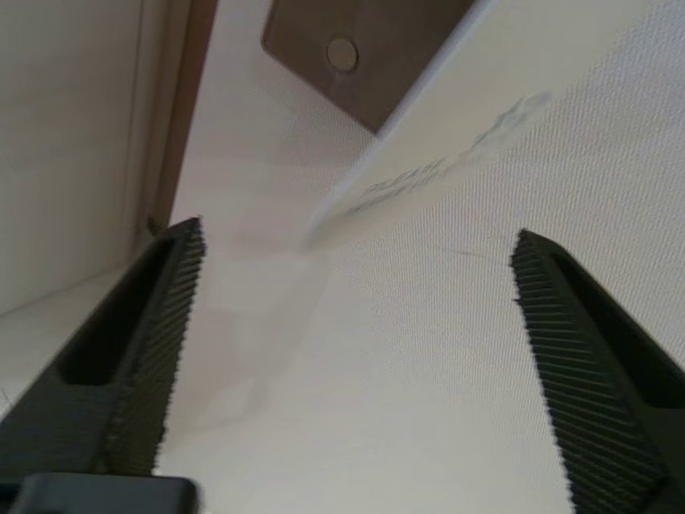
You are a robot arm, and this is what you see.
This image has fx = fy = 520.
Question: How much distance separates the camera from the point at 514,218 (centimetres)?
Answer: About 21.6 cm from the camera.

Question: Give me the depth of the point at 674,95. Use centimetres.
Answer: The depth is 16.5 cm.

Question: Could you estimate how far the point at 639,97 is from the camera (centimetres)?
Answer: I'd estimate 17.0 cm.

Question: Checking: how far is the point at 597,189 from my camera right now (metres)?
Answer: 0.193 m, roughly.

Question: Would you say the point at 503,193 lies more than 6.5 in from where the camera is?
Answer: Yes.

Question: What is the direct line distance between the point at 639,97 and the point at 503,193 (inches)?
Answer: Best guess: 2.3 in.

